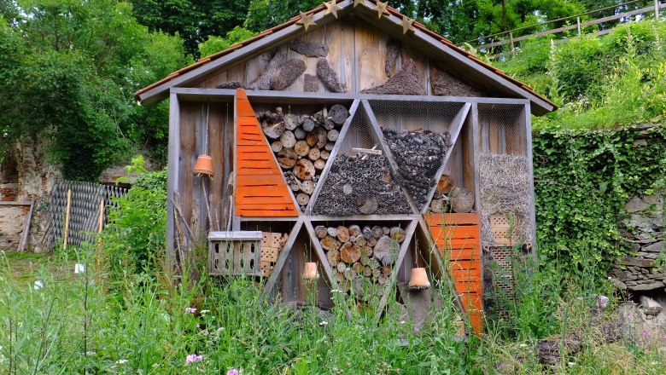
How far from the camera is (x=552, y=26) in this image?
20906mm

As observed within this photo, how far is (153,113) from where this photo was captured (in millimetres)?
17000

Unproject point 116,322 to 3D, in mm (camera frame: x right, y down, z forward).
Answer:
(-1404, 878, 3361)

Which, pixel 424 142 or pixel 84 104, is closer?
pixel 424 142

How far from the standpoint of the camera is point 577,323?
151 inches

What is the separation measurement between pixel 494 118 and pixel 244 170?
297 cm

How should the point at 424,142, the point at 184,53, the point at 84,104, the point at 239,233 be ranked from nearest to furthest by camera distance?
the point at 239,233
the point at 424,142
the point at 84,104
the point at 184,53

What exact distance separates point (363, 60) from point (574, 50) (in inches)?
395

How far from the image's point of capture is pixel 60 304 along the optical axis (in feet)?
8.96

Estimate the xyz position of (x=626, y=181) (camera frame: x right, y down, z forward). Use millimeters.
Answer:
(3714, -81, 6562)

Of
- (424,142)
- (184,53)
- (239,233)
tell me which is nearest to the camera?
(239,233)

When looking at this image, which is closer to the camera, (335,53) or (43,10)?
(335,53)

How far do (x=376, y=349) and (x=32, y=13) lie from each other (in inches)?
638

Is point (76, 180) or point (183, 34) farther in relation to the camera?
point (183, 34)

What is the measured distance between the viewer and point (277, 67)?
5457 mm

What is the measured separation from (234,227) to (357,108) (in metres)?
1.83

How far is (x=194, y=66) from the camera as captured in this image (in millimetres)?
5102

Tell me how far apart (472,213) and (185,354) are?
3.51 m

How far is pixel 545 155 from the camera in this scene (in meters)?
6.96

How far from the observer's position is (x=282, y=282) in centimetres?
544

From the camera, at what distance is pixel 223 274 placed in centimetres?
470

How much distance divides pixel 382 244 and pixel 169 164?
2.34 meters

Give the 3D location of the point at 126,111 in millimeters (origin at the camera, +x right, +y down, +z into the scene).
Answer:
(-6263, -2321, 15742)
